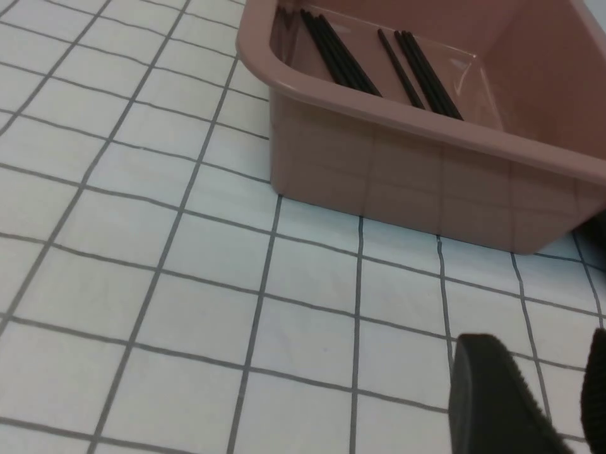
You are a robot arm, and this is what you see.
From this vantage point, how far off is the tablecloth at x=106, y=209?
Options: 9 cm | 27 cm | 5 cm | 15 cm
=> 27 cm
How far is the spot at x=577, y=338 from the tablecloth at x=106, y=209?
Options: 14 cm | 24 cm
=> 24 cm
Depth-wise, the spot at x=577, y=338 or the spot at x=579, y=108: which comes first?
Options: the spot at x=577, y=338 | the spot at x=579, y=108
=> the spot at x=577, y=338
Please compare the spot at x=338, y=314 and the spot at x=113, y=145 and say which is nearer to the camera.
Options: the spot at x=113, y=145 | the spot at x=338, y=314
=> the spot at x=338, y=314
Compare the depth of the spot at x=391, y=86 and the spot at x=166, y=122. Which is farther?
Options: the spot at x=166, y=122 | the spot at x=391, y=86
=> the spot at x=391, y=86
What's the z-distance of the spot at x=406, y=367 from the camera?
Options: 25 cm | 12 cm
=> 25 cm
